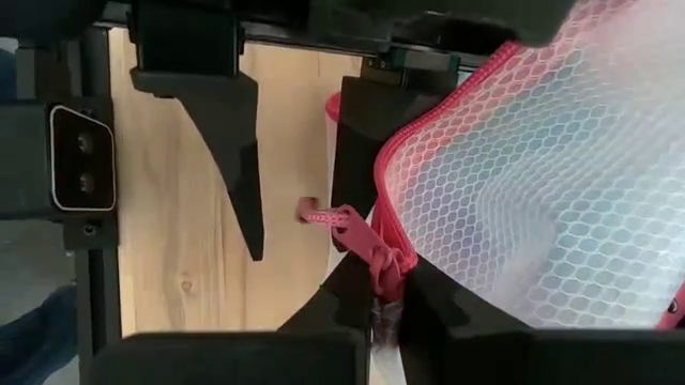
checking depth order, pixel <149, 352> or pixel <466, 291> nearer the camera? pixel <149, 352>
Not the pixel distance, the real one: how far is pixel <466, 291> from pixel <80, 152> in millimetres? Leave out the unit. 165
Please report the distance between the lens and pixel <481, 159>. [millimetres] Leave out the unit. 136
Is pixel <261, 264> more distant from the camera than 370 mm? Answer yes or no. no
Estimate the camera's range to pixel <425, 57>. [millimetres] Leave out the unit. 123
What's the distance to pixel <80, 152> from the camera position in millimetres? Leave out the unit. 149
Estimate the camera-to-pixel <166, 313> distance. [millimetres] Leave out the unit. 186
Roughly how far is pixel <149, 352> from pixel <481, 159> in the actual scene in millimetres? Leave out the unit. 129
